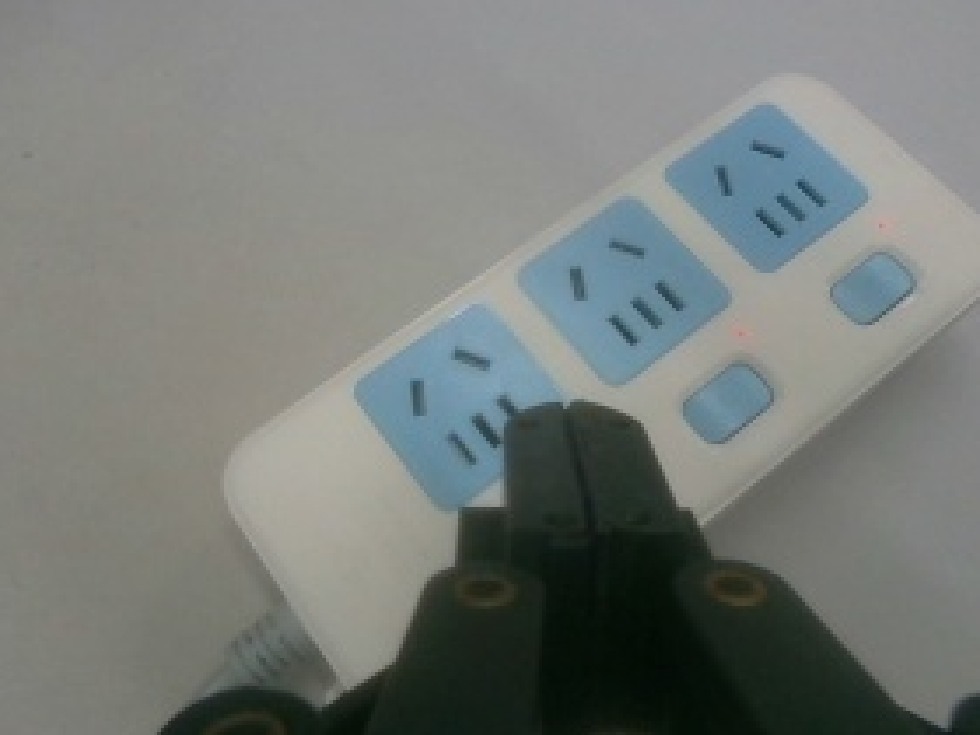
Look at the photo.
Which way should the blue switch slide to reach the farther side edge of the photo, left or right? Format: JSON
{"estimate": "left"}

Is the blue switch closer to the right or left edge of the photo? Format: JSON
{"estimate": "right"}

Seen through the front of a slide of this image, which side holds the power strip, right or left? Format: JSON
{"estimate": "right"}

Sliding the power strip straight sideways out of the frame, which way is the shorter trip, left or right? Format: JSON
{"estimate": "right"}

